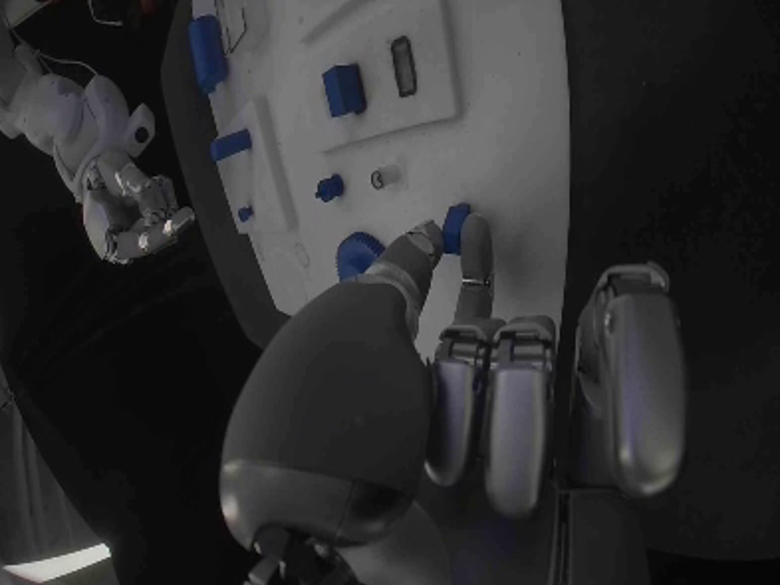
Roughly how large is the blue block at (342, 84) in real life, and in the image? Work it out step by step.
Actual size: about 2.3 cm
Edge pixels: (339, 65), (348, 112)
Size in pixels = sqrt((348 - 339)^2 + (112 - 65)^2) = 48 px
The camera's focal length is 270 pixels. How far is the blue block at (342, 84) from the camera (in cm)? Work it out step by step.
Distance from the camera = focal length * actual size / size in pixels = 270 * 2.3 / 48 = 12.9 cm
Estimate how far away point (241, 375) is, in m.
0.70
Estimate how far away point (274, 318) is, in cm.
43.4
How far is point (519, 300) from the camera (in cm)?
15.3
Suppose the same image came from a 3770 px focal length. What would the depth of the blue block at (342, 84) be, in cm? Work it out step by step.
Distance from the camera = focal length * actual size / size in pixels = 3770 * 2.3 / 48 = 180.6 cm
